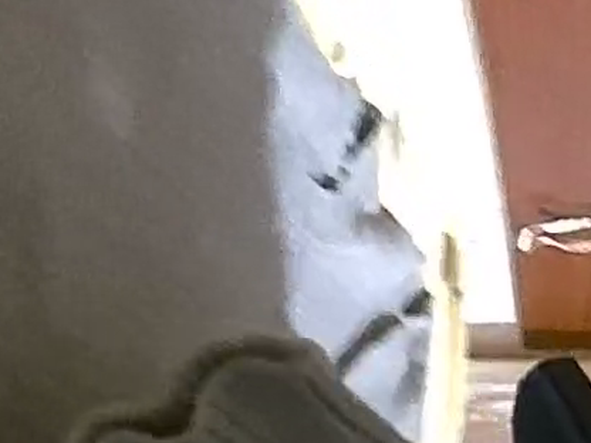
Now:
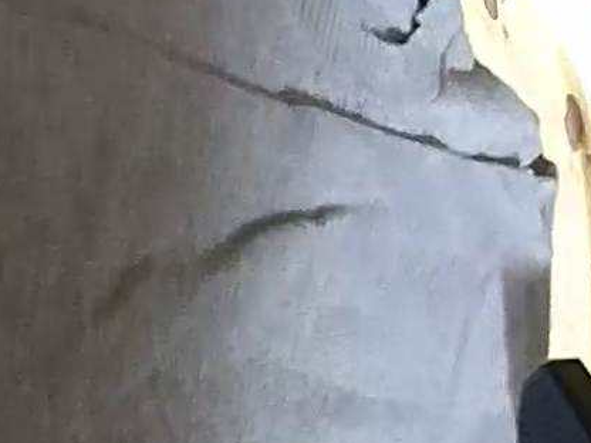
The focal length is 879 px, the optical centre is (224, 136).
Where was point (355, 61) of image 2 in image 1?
[300, 203]
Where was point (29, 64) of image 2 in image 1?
[113, 196]
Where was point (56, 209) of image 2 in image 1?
[115, 310]
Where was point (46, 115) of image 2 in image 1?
[118, 237]
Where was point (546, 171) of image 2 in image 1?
[425, 302]
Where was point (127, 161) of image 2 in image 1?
[159, 276]
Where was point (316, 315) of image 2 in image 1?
hidden
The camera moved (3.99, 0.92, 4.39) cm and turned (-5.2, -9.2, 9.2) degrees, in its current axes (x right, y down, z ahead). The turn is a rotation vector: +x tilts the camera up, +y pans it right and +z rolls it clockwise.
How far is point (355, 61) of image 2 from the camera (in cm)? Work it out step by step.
Match in image 1: (300, 203)
Lens distortion: small
With the camera's turn undone = (300, 203) rotated by (5.2, 9.2, -9.2) degrees = (448, 99)
Disparity in x = 448 - 355 = 93 px
Pixels from centre = 448 - 224 = 224 px
Depth = (focal length * move right - pixels from centre * move ahead) / disparity = (879 * 3.99 - 224 * 4.39) / 93 = (3507.21 - 983.36) / 93 = 2523.85 / 93 = 27.1 cm
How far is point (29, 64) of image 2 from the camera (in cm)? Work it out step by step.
Match in image 1: (113, 196)
Lens distortion: small
With the camera's turn undone = (113, 196) rotated by (5.2, 9.2, -9.2) degrees = (259, 122)
Disparity in x = 259 - 29 = 230 px
Pixels from centre = 259 - 224 = 35 px
Depth = (focal length * move right - pixels from centre * move ahead) / disparity = (879 * 3.99 - 35 * 4.39) / 230 = (3507.21 - 153.65) / 230 = 3353.56 / 230 = 14.6 cm
